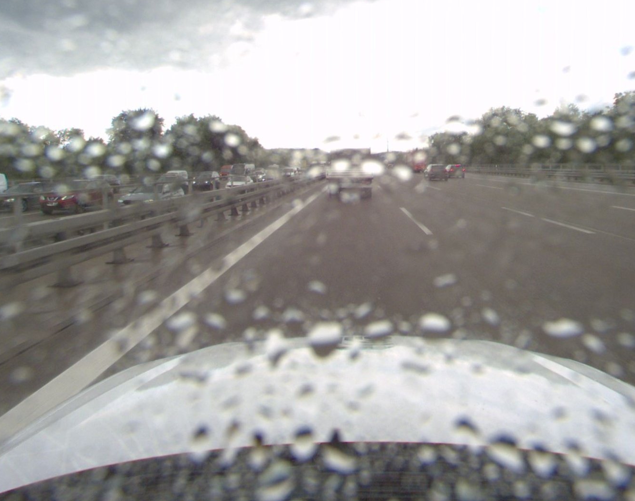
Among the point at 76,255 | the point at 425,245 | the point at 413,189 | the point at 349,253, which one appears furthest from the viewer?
the point at 413,189

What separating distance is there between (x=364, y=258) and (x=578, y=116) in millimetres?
78837

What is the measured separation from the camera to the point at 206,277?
260 inches

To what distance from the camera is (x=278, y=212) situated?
15228 mm

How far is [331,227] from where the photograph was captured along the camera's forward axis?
11.6 metres

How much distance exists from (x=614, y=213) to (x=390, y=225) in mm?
7032

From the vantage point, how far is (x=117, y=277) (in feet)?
21.3

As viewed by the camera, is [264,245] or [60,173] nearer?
[264,245]

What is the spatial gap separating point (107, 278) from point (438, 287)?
429cm

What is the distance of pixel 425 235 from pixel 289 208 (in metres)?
7.40

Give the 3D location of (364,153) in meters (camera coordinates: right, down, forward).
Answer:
(2.21, -4.42, 21.04)

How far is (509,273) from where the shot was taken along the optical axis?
6.35 metres

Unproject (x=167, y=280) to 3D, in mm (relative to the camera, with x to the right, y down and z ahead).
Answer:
(-1995, 354, 6593)

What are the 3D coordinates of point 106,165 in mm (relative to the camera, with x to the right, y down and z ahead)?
(-34387, -14079, 77323)

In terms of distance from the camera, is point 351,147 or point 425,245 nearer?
point 425,245

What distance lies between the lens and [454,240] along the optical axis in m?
9.09

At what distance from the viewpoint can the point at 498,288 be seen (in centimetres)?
575

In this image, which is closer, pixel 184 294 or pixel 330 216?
pixel 184 294

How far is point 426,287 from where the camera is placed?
18.8ft

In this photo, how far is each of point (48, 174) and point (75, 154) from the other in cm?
596

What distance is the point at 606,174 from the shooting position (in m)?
31.2

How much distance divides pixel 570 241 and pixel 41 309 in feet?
28.0

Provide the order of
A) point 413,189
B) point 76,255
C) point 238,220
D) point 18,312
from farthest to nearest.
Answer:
point 413,189
point 238,220
point 76,255
point 18,312
